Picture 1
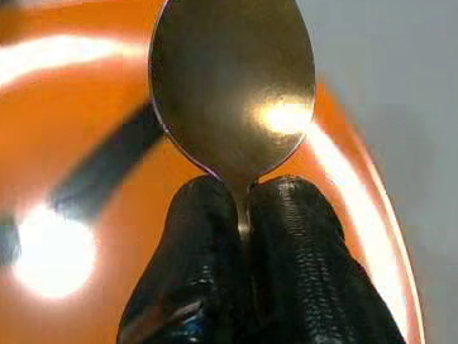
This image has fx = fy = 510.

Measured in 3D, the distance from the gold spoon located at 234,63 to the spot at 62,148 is 86mm.
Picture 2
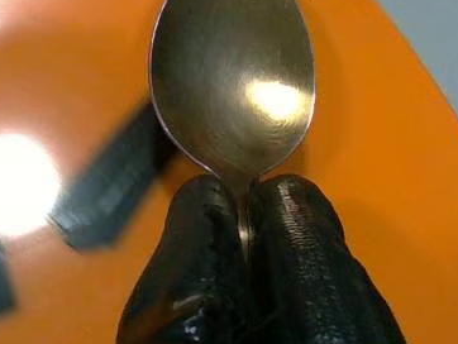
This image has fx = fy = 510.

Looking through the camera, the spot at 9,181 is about 109mm away.
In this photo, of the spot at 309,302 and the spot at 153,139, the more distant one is the spot at 153,139.
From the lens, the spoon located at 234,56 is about 116mm away.
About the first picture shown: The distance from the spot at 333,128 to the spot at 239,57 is 90mm.
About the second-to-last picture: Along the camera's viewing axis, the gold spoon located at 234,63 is 117mm out.
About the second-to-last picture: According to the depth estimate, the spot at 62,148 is 177mm from the camera.
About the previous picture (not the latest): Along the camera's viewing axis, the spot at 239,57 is 118mm out.
